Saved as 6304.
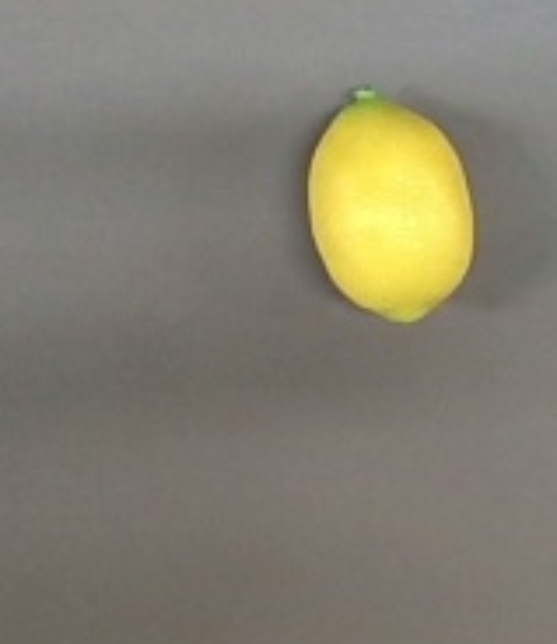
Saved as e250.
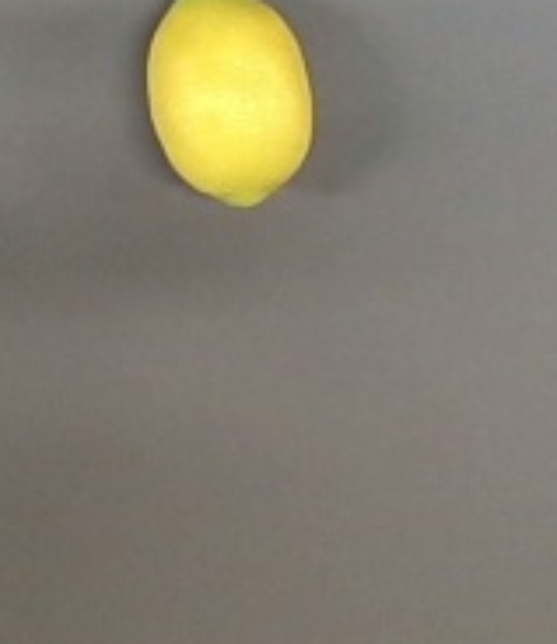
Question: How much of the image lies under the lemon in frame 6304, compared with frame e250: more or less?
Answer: less

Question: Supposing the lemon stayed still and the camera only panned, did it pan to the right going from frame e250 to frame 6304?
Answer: no

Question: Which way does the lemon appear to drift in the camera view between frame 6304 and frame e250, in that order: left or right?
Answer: left

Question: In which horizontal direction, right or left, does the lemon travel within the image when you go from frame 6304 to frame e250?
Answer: left

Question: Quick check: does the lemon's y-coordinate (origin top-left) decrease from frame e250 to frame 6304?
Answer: no

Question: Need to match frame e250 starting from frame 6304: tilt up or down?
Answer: down

